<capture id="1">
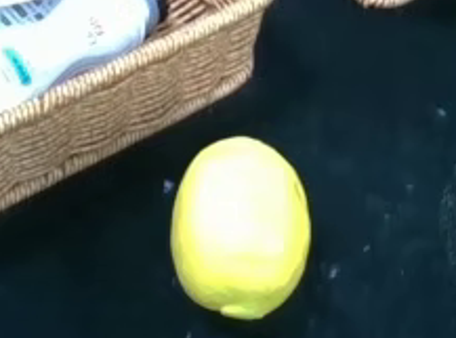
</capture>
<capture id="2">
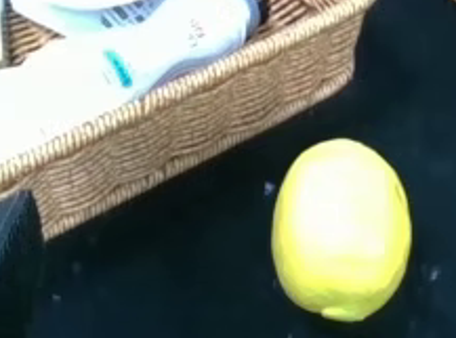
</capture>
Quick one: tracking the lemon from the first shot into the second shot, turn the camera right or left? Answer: right
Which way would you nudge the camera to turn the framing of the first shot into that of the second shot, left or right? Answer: left
